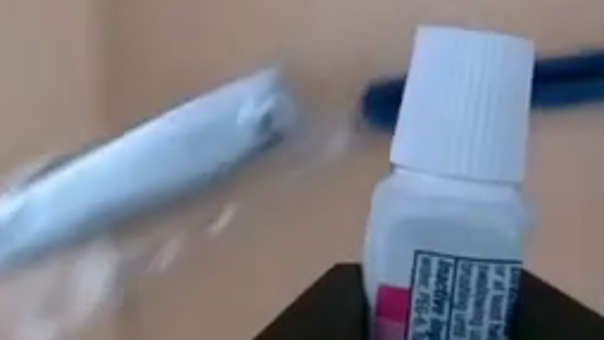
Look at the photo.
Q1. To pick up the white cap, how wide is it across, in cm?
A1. Somewhere near 1.5 centimetres.

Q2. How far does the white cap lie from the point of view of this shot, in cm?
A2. 9.2 centimetres, roughly.

